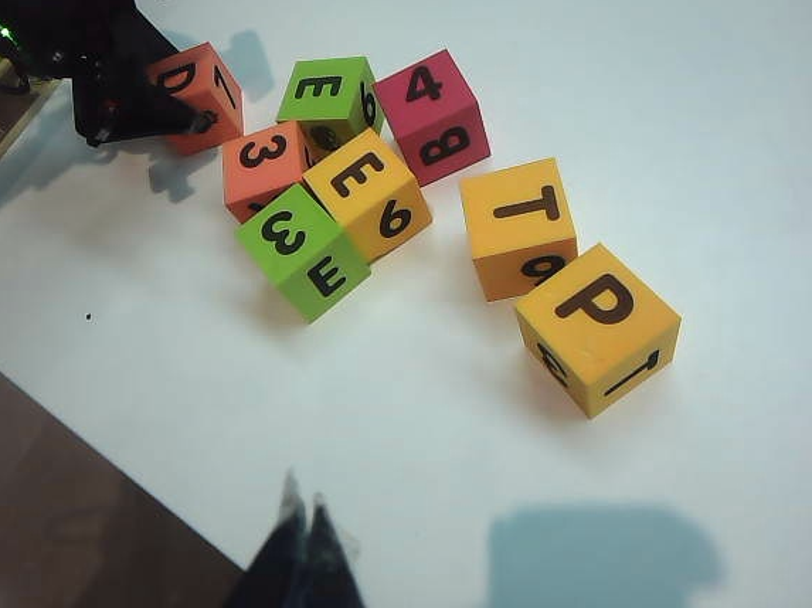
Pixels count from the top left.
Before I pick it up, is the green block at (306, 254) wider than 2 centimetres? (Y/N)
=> Y
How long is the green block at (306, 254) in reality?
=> Maybe 7.0 centimetres.
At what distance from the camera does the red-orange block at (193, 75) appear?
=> Its depth is about 45.7 centimetres.
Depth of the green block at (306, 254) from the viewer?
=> Roughly 35.2 centimetres.
